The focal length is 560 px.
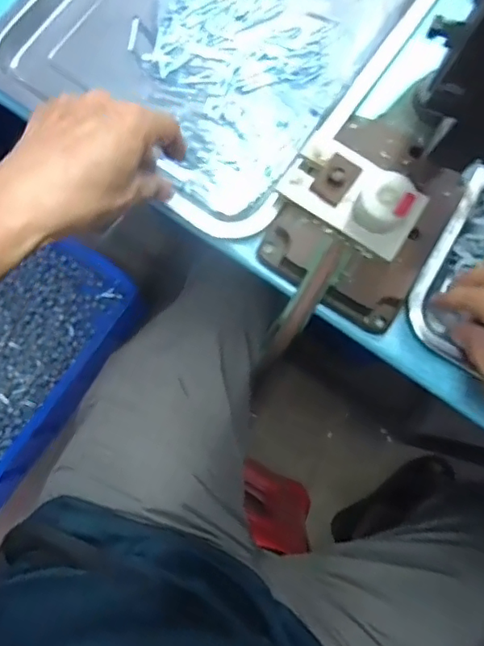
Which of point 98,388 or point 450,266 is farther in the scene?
point 98,388

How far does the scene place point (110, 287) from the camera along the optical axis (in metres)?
1.153

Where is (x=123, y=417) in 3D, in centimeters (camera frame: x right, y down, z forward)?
(-12.5, 9.7, 57.8)

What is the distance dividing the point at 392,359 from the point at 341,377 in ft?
2.116

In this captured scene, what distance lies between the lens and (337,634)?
560 millimetres

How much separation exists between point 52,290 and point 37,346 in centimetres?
11.9

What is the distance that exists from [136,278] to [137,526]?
2.428 feet

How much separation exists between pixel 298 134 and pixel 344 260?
0.389 ft

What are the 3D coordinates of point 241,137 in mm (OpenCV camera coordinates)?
(-1, -154, 455)

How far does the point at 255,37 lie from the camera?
1.542ft

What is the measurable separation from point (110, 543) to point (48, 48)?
1.390 feet

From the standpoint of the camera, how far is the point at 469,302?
0.381m

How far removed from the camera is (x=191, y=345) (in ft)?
1.990

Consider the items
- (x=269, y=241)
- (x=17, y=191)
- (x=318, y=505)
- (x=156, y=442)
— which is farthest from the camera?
(x=318, y=505)

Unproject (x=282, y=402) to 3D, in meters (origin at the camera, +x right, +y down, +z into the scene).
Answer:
(0.075, 0.151, 1.089)

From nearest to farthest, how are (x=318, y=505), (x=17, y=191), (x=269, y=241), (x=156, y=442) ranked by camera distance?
(x=17, y=191), (x=269, y=241), (x=156, y=442), (x=318, y=505)

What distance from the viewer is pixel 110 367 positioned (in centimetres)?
60.1

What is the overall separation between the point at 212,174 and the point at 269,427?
721 mm

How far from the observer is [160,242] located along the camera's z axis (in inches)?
44.79

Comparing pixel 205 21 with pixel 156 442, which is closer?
pixel 205 21

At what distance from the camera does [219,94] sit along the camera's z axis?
0.459 m

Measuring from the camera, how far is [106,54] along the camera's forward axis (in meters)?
0.459

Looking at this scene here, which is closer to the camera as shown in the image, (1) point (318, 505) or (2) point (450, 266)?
(2) point (450, 266)
